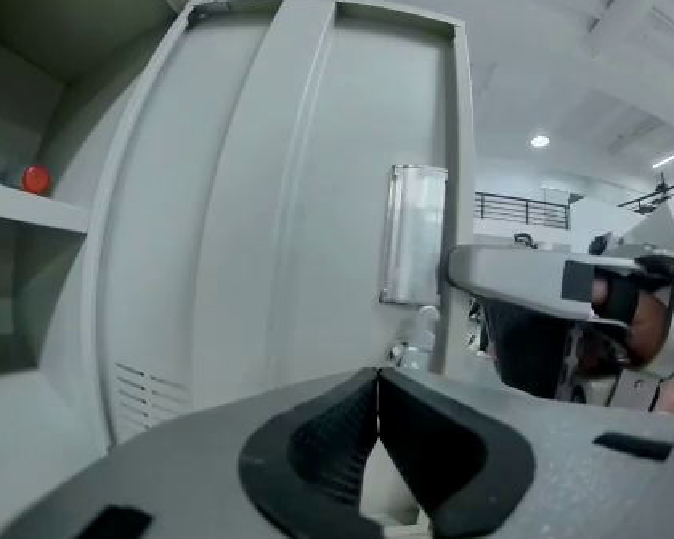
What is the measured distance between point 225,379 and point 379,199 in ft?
0.496

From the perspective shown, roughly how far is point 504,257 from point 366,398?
0.300ft

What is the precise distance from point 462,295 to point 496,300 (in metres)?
0.025

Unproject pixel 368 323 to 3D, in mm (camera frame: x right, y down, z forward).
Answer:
(19, 34, 149)

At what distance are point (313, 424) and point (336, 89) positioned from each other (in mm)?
200

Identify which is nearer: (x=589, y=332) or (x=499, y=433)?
(x=499, y=433)

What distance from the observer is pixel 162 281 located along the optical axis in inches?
6.21

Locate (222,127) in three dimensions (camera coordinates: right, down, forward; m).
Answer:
(-0.087, -0.102, 0.156)

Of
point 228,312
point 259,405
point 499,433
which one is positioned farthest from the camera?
point 228,312

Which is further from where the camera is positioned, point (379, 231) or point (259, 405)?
point (379, 231)

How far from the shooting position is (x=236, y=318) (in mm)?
146

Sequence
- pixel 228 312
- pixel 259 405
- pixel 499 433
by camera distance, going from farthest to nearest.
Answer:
pixel 228 312
pixel 259 405
pixel 499 433

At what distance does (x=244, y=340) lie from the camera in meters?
0.145

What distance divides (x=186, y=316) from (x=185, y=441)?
0.393 ft

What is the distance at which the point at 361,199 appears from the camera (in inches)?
5.92

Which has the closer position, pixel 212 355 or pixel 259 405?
pixel 259 405

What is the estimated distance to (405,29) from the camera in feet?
0.518

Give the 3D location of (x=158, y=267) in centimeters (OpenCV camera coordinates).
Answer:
(-12.9, 0.0, 15.8)

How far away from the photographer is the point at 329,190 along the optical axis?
0.152m

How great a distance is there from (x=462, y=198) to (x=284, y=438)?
0.492 ft

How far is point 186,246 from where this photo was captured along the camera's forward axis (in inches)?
6.18

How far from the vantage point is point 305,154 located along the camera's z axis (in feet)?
0.504

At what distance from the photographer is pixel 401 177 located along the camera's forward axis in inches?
5.81
